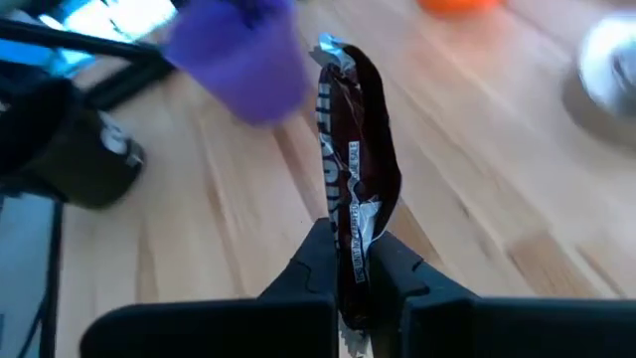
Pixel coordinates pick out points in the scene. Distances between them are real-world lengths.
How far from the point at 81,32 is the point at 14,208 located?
0.288 m

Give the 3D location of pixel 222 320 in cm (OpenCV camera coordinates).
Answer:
(-1.1, 1.5, 3.5)

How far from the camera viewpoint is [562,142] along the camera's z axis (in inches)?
11.29

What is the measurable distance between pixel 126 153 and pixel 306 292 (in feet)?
1.442

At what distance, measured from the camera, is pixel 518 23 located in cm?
36.3

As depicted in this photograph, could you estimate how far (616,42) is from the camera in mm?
276

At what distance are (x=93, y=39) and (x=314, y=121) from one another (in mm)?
347

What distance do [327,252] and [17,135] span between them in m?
0.524

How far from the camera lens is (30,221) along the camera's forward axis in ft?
1.523

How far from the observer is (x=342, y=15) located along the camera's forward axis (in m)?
0.465

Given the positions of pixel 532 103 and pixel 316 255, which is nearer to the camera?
pixel 316 255

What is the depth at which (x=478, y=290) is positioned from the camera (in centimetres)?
25.4

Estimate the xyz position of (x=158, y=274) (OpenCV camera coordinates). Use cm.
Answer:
(-18.3, 10.6, 35.3)

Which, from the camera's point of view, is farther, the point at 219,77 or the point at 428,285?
the point at 219,77

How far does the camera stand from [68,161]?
0.353 meters

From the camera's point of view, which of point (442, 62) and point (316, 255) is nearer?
point (316, 255)

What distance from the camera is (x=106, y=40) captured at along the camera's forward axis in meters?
0.463
